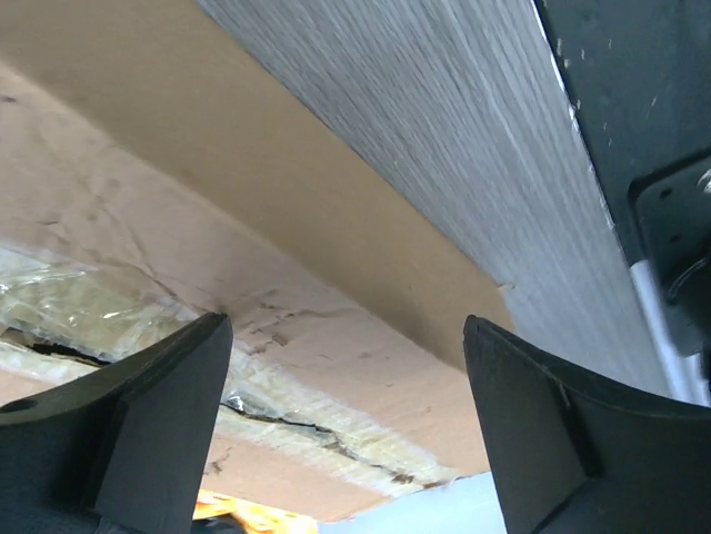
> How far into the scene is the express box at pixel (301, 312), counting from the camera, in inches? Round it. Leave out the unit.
6
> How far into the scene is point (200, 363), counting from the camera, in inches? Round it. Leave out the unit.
5
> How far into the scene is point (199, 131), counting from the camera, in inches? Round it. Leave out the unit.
5
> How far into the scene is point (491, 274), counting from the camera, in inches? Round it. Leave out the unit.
11
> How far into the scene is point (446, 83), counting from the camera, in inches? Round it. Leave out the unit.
8
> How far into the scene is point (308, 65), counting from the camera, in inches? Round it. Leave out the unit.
7
